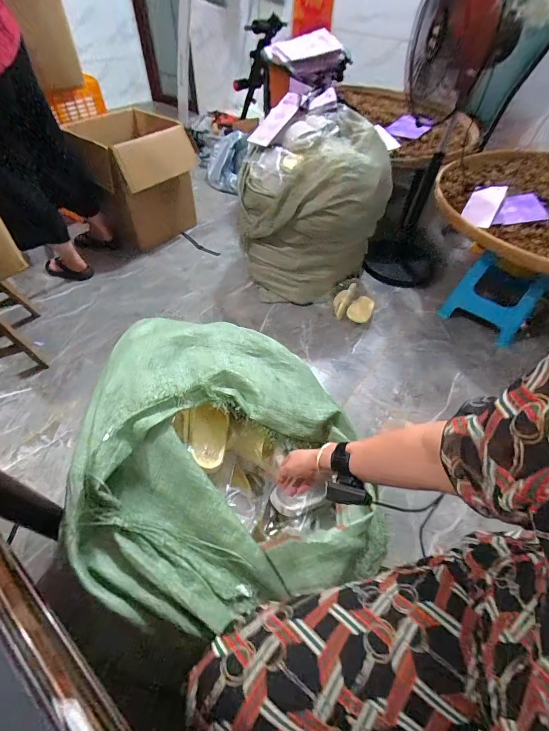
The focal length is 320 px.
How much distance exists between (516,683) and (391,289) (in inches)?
63.53

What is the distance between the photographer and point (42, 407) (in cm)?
119.5

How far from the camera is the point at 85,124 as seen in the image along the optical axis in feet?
5.980

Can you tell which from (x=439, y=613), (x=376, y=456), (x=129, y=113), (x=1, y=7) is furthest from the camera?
(x=129, y=113)

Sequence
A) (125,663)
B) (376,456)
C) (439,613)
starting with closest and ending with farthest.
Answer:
1. (439,613)
2. (376,456)
3. (125,663)

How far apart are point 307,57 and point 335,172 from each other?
93.4 centimetres

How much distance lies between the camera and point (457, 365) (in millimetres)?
1377

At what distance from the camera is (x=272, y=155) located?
1.237 metres

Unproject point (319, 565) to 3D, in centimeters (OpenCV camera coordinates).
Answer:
(9.1, 41.1, 66.1)

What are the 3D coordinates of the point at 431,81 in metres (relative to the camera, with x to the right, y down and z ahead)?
(0.635, -1.147, 1.302)

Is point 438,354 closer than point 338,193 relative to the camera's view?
No

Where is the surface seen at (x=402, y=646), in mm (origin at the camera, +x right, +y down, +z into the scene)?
(137, 301, 346)

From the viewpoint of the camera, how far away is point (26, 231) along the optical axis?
1.621 m

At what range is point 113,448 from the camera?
2.046 feet

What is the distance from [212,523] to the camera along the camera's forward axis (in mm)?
661

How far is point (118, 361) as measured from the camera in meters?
0.750

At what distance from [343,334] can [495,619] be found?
1227mm

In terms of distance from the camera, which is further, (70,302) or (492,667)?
(70,302)

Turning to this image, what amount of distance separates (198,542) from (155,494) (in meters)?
0.130

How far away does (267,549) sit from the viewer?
2.180 ft

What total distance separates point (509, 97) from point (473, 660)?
2509mm

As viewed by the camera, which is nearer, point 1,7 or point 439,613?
point 439,613

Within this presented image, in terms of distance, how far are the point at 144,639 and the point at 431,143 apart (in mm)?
2355
